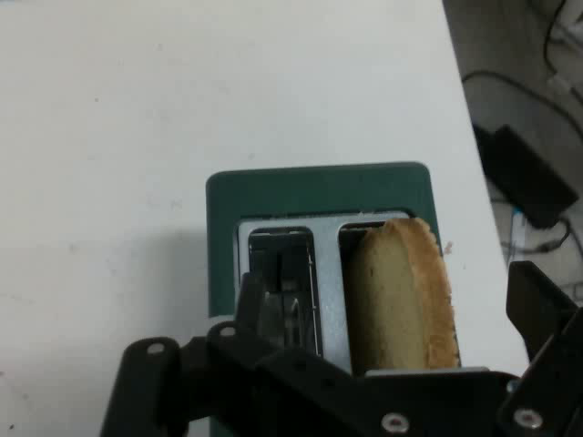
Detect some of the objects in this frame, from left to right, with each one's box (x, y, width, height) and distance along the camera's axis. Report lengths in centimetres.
bread slice: [344, 218, 115, 157]; 26.1 cm
black power adapter: [474, 124, 104, 105]; 113.1 cm

